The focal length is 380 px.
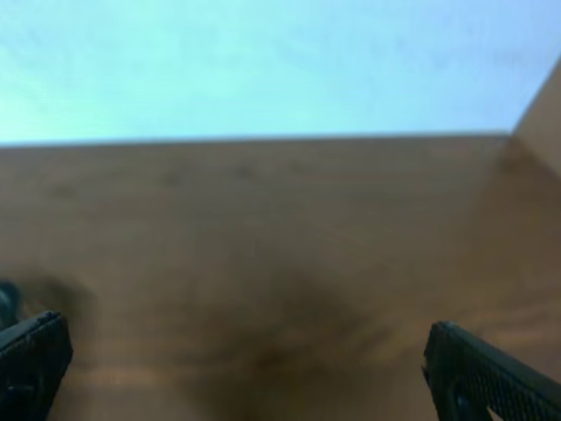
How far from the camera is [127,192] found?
1.455 feet

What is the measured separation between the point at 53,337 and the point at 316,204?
39.6 cm

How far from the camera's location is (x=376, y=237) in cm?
43.8

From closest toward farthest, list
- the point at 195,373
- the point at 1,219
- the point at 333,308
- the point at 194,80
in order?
the point at 195,373
the point at 333,308
the point at 1,219
the point at 194,80

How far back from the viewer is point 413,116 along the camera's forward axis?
591 mm

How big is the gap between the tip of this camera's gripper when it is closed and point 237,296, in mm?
269

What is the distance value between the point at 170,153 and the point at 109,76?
0.401ft

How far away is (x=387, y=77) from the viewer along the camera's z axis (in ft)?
1.742

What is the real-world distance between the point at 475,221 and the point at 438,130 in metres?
0.201

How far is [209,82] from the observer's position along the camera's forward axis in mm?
476

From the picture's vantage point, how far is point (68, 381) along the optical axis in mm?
279

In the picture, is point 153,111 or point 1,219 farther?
point 153,111

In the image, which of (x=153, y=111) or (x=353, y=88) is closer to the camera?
(x=153, y=111)

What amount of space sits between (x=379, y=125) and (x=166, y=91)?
31.8cm

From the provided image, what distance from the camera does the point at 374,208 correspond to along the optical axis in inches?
18.73

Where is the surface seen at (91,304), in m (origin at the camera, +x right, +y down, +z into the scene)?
(-0.172, 0.086, 0.330)

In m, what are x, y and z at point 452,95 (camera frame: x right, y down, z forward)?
(0.251, -0.169, 0.578)

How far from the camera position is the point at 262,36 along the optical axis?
450 millimetres

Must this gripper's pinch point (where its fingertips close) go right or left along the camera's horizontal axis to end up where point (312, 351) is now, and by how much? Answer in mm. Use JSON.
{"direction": "right", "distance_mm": 36}

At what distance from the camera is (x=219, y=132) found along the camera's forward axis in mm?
536

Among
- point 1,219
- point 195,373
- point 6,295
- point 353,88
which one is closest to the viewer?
point 6,295

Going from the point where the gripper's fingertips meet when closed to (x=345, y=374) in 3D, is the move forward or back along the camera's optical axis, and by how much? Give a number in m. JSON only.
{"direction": "forward", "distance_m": 0.222}

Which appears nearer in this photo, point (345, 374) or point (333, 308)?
point (345, 374)

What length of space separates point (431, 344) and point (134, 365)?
0.882ft

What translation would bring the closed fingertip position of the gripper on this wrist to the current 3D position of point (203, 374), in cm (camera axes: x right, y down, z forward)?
(-5.2, 9.7, 20.5)

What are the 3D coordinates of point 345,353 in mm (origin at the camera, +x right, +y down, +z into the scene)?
(55, 122, 330)

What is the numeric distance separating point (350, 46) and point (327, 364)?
37.6 cm
